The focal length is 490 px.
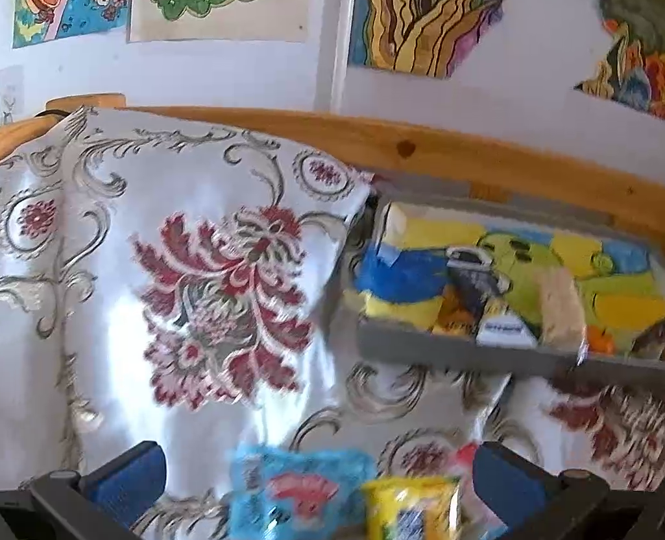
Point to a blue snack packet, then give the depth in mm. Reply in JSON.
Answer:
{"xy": [300, 494], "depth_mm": 267}

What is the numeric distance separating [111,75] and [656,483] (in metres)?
0.800

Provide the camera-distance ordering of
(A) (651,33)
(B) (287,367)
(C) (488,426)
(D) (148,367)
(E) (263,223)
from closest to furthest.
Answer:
1. (D) (148,367)
2. (C) (488,426)
3. (B) (287,367)
4. (E) (263,223)
5. (A) (651,33)

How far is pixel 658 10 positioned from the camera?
18.40 inches

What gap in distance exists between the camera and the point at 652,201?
19.91 inches

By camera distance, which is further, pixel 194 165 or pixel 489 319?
pixel 194 165

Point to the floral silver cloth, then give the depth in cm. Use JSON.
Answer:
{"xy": [69, 293], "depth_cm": 28.7}

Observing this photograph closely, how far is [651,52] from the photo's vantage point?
495mm

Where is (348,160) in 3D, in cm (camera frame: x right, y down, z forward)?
(1.8, -12.9, 55.7)

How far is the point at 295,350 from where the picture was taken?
0.357m

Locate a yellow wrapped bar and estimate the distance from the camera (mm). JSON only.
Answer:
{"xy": [411, 524], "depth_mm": 231}

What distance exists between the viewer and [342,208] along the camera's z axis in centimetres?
45.8

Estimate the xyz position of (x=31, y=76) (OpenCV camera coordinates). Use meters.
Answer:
(-0.488, -0.337, 0.636)

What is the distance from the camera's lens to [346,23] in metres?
0.556

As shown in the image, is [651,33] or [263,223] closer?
[263,223]

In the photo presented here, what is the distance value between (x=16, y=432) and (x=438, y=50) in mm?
592

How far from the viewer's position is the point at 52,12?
0.589 metres

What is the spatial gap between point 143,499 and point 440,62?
58.8cm

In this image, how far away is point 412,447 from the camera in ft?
1.016
